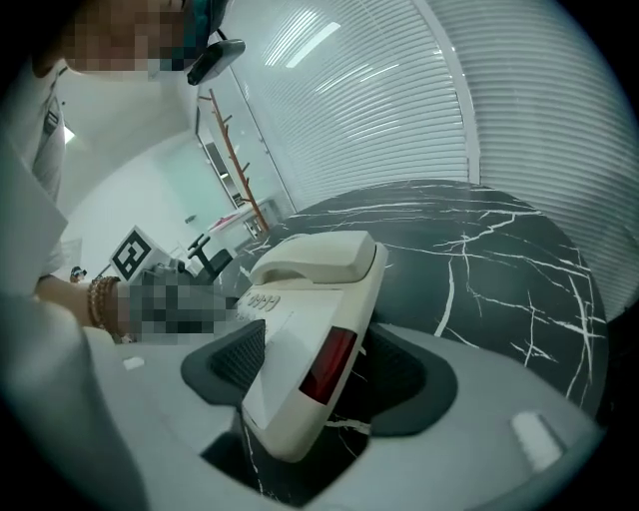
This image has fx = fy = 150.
| distant one of the spot at pixel (x=425, y=147), the spot at pixel (x=423, y=317) | the spot at pixel (x=425, y=147) |
| the spot at pixel (x=251, y=189) distance from lens | 1.494 metres |
| farther from lens, the spot at pixel (x=231, y=203) or the spot at pixel (x=430, y=137) | the spot at pixel (x=231, y=203) |
| spatial distance the spot at pixel (x=376, y=136) to the spot at pixel (x=425, y=147) | 0.192 metres |
| the spot at pixel (x=222, y=175) depth estimate | 2.339 metres |
| the spot at pixel (x=376, y=136) distance to camera | 0.484 metres |
| estimated 3D distance, the spot at pixel (x=231, y=203) to the spot at pixel (x=423, y=317) | 3.157 metres |
